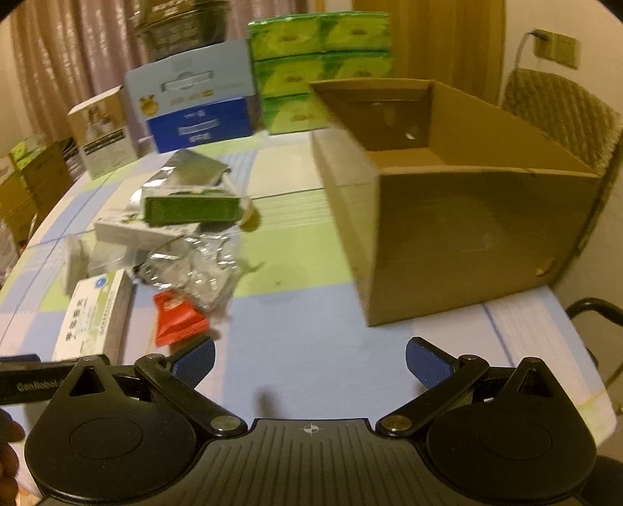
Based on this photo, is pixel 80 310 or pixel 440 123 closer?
pixel 80 310

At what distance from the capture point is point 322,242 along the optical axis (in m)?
0.306

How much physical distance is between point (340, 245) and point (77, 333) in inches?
11.02

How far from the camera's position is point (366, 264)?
188 mm

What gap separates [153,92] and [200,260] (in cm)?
43.9

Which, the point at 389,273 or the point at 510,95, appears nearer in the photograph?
the point at 389,273

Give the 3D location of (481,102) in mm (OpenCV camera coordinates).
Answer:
(213, -206, 267)

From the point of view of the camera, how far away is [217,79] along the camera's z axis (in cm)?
44.4

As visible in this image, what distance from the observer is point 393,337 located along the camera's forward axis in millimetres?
219

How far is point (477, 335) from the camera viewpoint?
0.209m

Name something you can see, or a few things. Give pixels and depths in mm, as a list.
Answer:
- cardboard box (460, 218): 151 mm

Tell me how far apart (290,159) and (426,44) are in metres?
0.533

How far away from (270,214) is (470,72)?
74.7cm

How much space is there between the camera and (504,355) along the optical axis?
19.2 centimetres

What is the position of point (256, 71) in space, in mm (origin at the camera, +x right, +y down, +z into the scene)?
(-96, -363, 436)

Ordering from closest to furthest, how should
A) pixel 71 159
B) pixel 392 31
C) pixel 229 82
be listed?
pixel 229 82 → pixel 392 31 → pixel 71 159

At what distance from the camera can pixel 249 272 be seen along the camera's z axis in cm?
28.3

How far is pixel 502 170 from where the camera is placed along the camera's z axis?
5.05 inches
